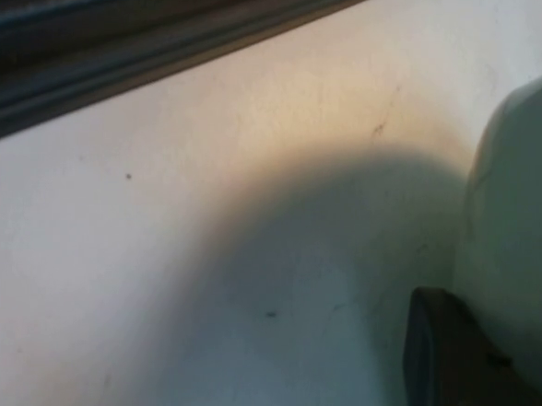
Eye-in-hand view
<question>the spot at pixel (439, 181) or the spot at pixel (66, 218) nearer to camera</question>
<answer>The spot at pixel (66, 218).</answer>
<question>Please report the distance between the lens and the spot at pixel (42, 362). [m] Roughly is fine.</question>
<answer>0.09 metres.</answer>
<question>How much is the distance from the spot at pixel (439, 181) to the spot at pixel (248, 307)? [m] Roughly is fine.</question>
<answer>0.09 metres.</answer>
<question>At what distance from the camera does the spot at pixel (248, 307) appear? [m] Roughly is fine.</question>
<answer>0.11 metres.</answer>
<question>Check whether the spot at pixel (398, 250) lies at a greater depth than the spot at pixel (273, 309).</question>
<answer>Yep.</answer>
